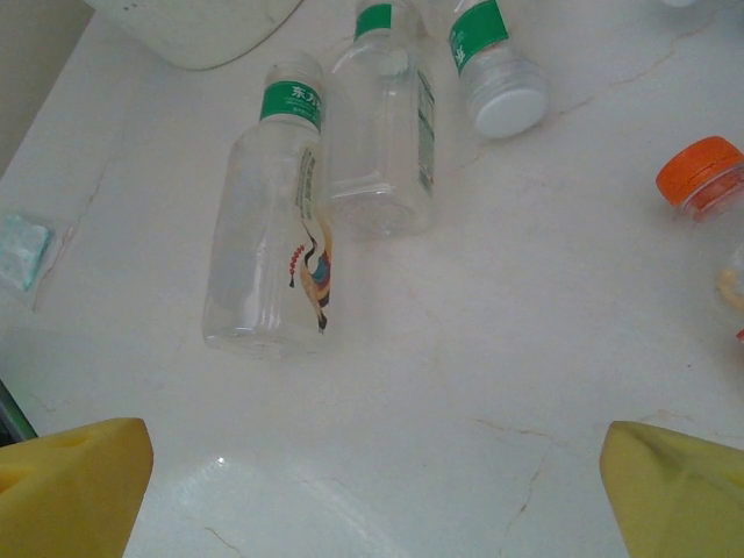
For the white-capped bottle near column 494, row 70 and the orange-capped bottle near column 701, row 171, the object closer to the fingertips of the gripper is the orange-capped bottle.
For the green-labelled bottle near column 270, row 244 versus the white-capped bottle near column 494, row 70 in the camera frame, the vertical direction is down.
Horizontally, the green-labelled bottle near column 270, row 244 falls on this side of the gripper in the photo: left
